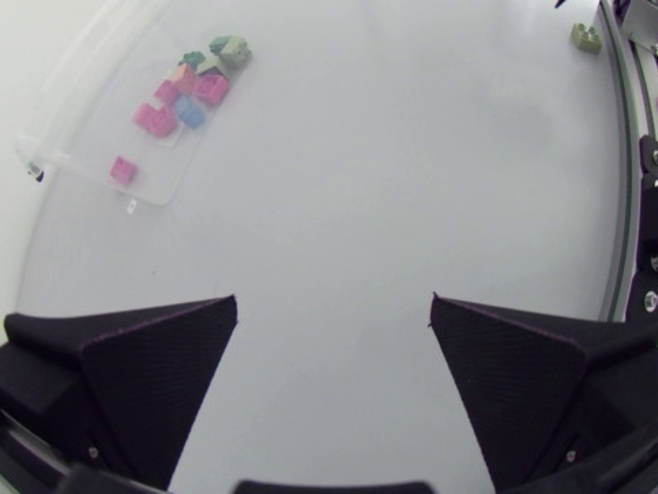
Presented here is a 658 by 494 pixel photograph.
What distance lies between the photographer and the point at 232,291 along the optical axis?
0.27m

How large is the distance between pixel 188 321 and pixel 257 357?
0.19 m

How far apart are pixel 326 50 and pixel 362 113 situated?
11.2 centimetres

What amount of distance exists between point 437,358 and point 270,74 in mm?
341

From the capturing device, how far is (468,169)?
0.760ft

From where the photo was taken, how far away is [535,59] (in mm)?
230

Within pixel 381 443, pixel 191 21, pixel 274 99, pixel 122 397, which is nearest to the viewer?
pixel 122 397

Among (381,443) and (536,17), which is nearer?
(381,443)

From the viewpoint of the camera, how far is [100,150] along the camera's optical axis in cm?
20.7

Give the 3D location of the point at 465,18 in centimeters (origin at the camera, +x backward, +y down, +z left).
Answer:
(-26.5, -26.4, -16.1)

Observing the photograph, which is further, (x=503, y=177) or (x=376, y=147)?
(x=376, y=147)

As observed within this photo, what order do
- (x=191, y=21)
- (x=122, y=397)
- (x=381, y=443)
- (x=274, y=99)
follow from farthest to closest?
(x=274, y=99)
(x=191, y=21)
(x=381, y=443)
(x=122, y=397)

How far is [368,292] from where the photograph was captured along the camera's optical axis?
23.4cm

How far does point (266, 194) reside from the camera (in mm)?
281

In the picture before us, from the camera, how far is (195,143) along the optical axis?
32.2cm

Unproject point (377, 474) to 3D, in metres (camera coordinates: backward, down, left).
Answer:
(-0.197, 0.181, -0.037)

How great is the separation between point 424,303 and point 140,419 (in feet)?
0.66

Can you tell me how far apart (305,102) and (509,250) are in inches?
9.43

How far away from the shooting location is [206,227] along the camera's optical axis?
294mm

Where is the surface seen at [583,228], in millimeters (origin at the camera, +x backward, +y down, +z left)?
(-191, -10, -207)

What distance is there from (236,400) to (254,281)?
0.11 m

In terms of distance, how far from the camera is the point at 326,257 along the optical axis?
0.821 feet
